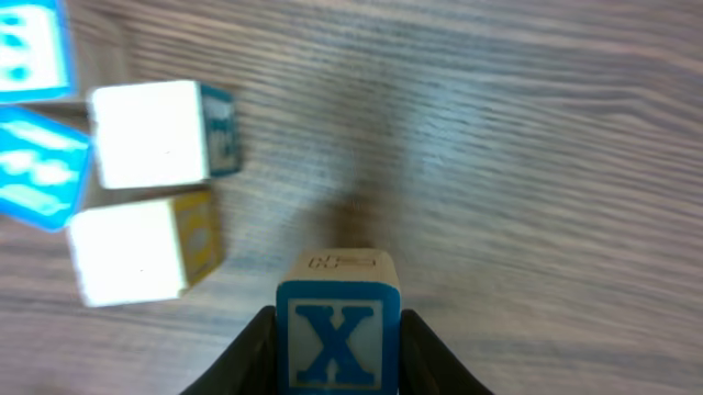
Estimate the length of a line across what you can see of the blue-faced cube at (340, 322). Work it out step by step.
True size ≈ 2.8 cm
Edge pixels: (277, 322), (399, 322)
Apparent size = 399 − 277 = 122 px
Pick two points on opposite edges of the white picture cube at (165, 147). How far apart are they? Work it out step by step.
True size ≈ 3.0 cm
Edge pixels: (160, 83), (168, 184)
Apparent size = √((168 − 160)² + (184 − 83)²) = 101 px
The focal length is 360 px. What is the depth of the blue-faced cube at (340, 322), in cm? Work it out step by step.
Depth = focal length × true size / apparent size = 360 × 2.8 / 122 = 8.3 cm
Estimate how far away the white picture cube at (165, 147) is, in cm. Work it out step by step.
Depth = focal length × true size / apparent size = 360 × 3.0 / 101 = 10.7 cm
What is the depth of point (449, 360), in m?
0.07
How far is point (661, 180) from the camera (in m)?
0.13
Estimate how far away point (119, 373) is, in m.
0.15
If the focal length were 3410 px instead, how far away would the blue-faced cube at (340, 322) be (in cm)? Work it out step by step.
Depth = focal length × true size / apparent size = 3410 × 2.8 / 122 = 78.3 cm
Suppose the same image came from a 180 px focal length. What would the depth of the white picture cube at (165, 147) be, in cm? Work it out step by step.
Depth = focal length × true size / apparent size = 180 × 3.0 / 101 = 5.3 cm
